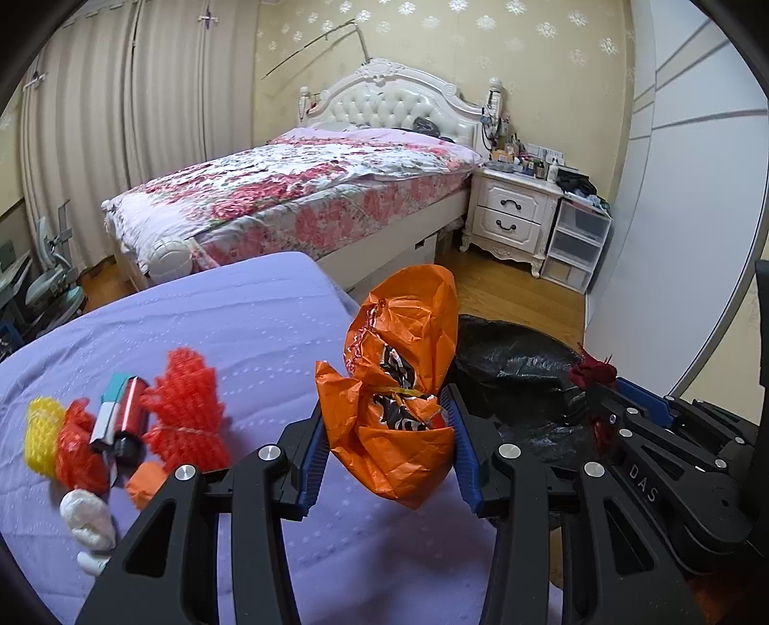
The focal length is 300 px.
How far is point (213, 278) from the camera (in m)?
0.317
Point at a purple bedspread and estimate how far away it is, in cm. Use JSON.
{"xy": [369, 560], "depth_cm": 11.3}
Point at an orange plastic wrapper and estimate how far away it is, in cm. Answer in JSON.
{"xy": [388, 431], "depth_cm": 9.0}
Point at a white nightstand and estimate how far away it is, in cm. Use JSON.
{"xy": [511, 213], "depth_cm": 152.4}
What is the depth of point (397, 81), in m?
1.708
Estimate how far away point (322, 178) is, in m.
0.770
